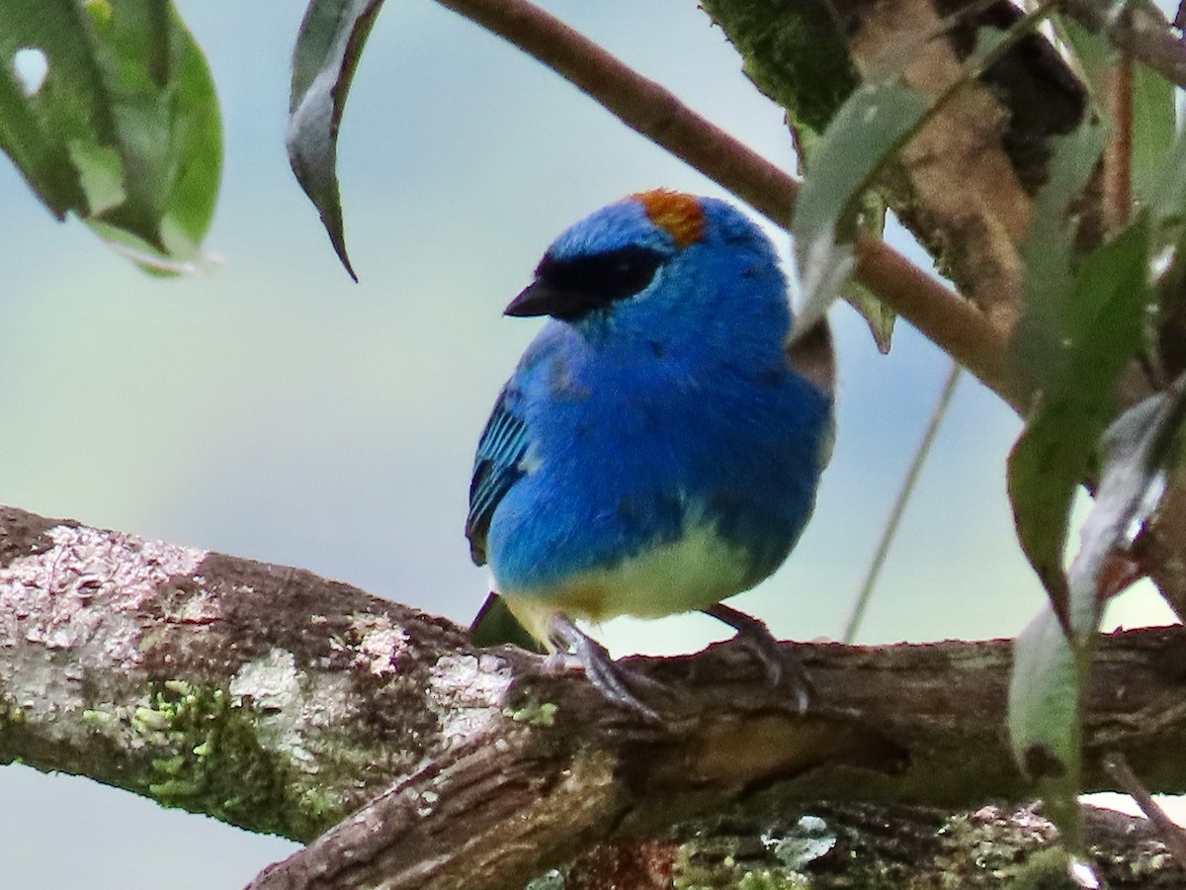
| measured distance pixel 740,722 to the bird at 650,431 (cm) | 5.4 |
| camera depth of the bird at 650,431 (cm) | 35.6 |
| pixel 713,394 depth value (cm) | 35.8 |
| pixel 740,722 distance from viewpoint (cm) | 32.8 |
